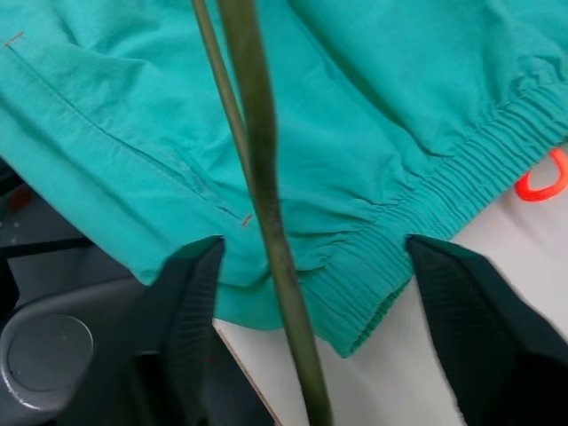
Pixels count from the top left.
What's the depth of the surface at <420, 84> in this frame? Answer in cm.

13.7 cm

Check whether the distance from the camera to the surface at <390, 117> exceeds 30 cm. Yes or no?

no

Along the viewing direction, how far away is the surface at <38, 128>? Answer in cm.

14.9 cm

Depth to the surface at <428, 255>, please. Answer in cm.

9.0 cm

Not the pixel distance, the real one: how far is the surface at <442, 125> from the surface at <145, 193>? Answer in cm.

12.2 cm

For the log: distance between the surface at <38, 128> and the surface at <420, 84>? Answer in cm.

16.0 cm

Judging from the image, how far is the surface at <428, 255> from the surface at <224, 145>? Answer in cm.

9.4 cm

